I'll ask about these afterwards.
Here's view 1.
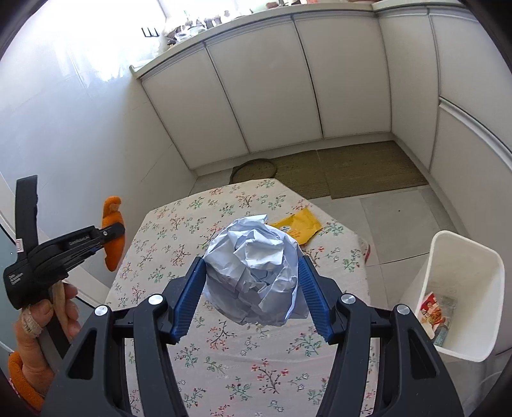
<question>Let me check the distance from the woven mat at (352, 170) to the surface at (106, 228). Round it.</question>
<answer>92 cm</answer>
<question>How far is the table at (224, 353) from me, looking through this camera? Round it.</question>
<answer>25 cm</answer>
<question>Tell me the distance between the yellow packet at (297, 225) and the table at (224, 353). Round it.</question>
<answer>27 cm</answer>
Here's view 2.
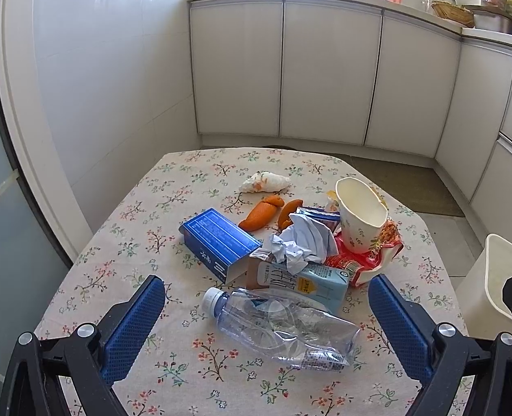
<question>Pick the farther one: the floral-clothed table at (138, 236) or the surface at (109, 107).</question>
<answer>The surface at (109, 107)</answer>
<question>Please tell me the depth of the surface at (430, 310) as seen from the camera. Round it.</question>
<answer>27 cm</answer>
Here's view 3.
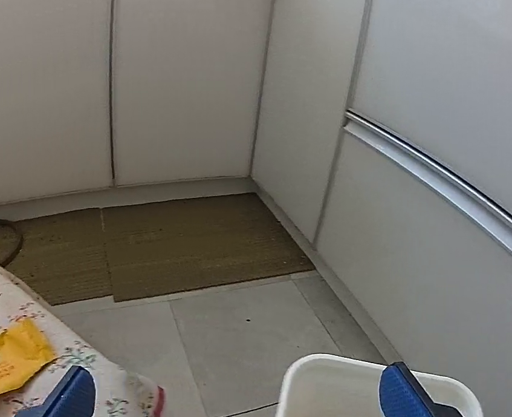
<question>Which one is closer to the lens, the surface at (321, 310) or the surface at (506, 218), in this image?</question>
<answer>The surface at (506, 218)</answer>
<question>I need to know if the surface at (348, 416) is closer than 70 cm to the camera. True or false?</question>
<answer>True</answer>
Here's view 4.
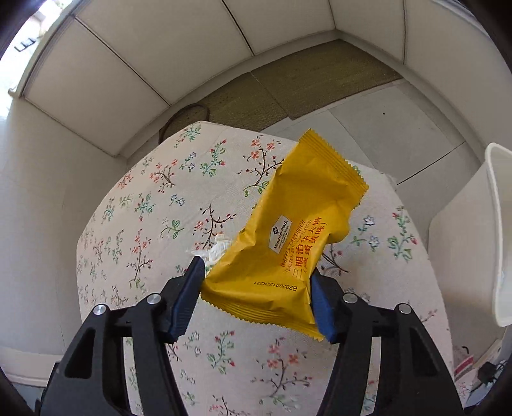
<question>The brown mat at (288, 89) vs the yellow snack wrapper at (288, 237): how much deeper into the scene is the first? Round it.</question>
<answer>47 cm</answer>
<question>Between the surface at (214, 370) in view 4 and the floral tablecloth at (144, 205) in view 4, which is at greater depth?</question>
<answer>The floral tablecloth at (144, 205) in view 4</answer>
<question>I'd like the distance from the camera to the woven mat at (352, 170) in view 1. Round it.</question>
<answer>82 cm</answer>
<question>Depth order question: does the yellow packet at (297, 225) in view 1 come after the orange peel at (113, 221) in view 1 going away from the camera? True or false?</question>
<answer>True</answer>
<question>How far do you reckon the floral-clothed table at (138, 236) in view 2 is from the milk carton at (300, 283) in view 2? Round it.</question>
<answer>28 cm</answer>
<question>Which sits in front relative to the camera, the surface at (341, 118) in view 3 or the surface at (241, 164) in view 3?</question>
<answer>The surface at (341, 118) in view 3</answer>
